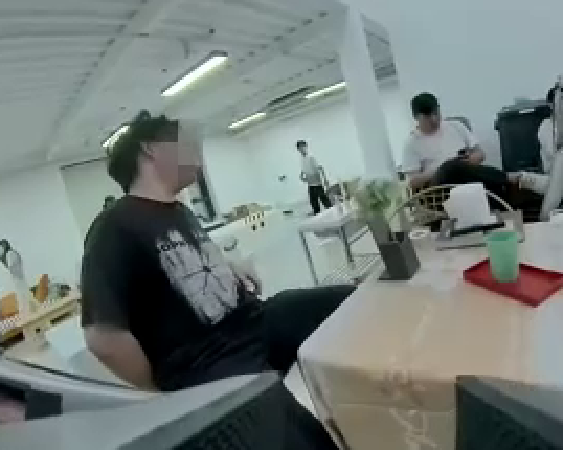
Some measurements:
**Is the gap between the camera and the spot at pixel <227, 407> smaller than 0.041 metres? Answer yes or no.**
No

**How much farther off is the spot at pixel <474, 294> than the spot at pixel <428, 381>, in meters? Leave out the unit.**
0.141

**distance the spot at pixel <474, 348> and the spot at pixel <227, 407>
Use meters. Leave out the unit.**
0.451

